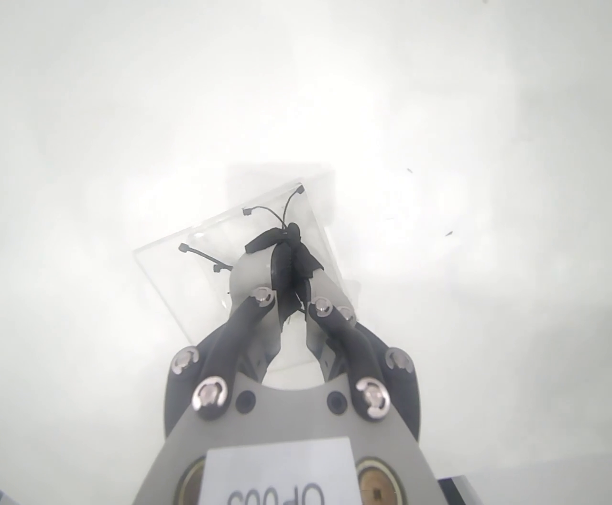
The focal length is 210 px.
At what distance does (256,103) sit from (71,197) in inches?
5.56

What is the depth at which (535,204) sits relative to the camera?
0.415 feet

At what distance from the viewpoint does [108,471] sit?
229 mm

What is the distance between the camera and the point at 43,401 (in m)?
0.206

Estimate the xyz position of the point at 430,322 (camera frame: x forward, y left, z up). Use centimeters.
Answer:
(15.3, -9.8, -5.1)

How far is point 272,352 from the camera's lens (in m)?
0.097

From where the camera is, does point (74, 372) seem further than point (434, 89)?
Yes

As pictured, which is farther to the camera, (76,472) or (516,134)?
(76,472)

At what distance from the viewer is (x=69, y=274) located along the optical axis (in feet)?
0.535

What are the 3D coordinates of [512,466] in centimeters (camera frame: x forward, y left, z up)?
(18.7, -19.2, -18.9)

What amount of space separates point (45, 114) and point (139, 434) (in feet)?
0.902

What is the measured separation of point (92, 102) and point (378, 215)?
0.188 m

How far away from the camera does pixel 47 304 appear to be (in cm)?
17.3

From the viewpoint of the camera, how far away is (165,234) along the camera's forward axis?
0.148 m

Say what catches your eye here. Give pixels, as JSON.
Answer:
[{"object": "clear tray", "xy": [157, 267]}]

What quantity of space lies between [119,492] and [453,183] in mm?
443

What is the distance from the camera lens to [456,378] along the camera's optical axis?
6.50 inches

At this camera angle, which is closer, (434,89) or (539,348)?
(434,89)
